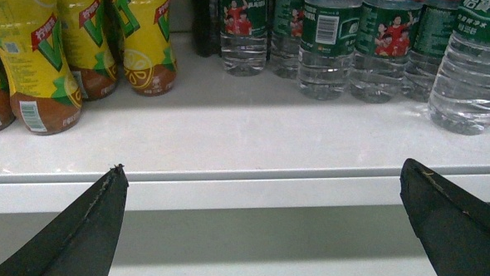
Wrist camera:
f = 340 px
What distance lies between the lemon tea bottles at [50, 23] and the tips of the gripper, in mm?
around 282 mm

